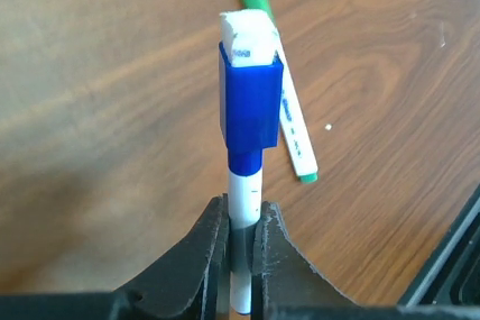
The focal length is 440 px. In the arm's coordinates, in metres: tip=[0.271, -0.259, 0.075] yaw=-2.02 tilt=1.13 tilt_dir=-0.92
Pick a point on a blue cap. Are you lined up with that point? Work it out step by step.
Blue cap: pixel (251, 90)
Going straight down, the gripper lands at: (146, 202)
Error right in the picture ~ -0.038 m, after correcting for the viewing angle (in raw pixels, the point is right of the landing spot)
Error up in the picture ~ 0.029 m
Picture right, in the arm's axes = (cos(yaw), sin(yaw)) = (cos(-2.02), sin(-2.02)) = (-0.434, -0.901)
Picture up, in the arm's axes = (-sin(yaw), cos(yaw)) = (0.901, -0.434)
Move = error right * picture right + error up * picture up = -0.038 * (-0.434, -0.901) + 0.029 * (0.901, -0.434) = (0.043, 0.022) m
Goal = tip + move = (0.271, -0.259) + (0.043, 0.022) = (0.314, -0.237) m
Length of the move = sqrt(0.043**2 + 0.022**2) = 0.048 m
Lined up (within 0.02 m)? 0.048 >= 0.02, so no
